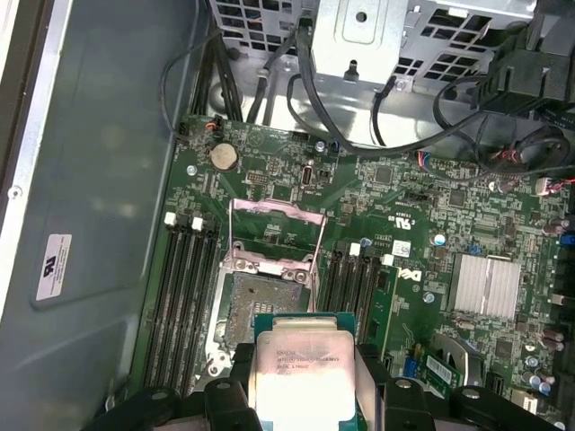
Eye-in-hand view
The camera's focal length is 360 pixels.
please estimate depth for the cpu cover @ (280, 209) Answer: roughly 0.268 metres
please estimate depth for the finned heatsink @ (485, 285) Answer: roughly 0.256 metres
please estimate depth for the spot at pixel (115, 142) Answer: roughly 0.190 metres
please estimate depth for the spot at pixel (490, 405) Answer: roughly 0.098 metres
